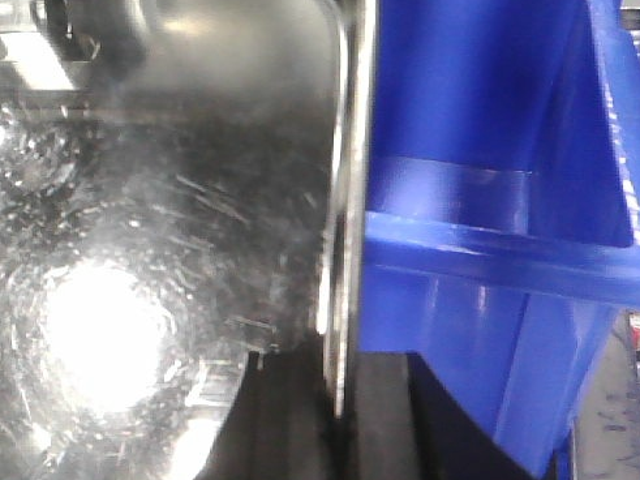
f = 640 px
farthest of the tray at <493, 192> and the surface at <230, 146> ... The tray at <493, 192>.
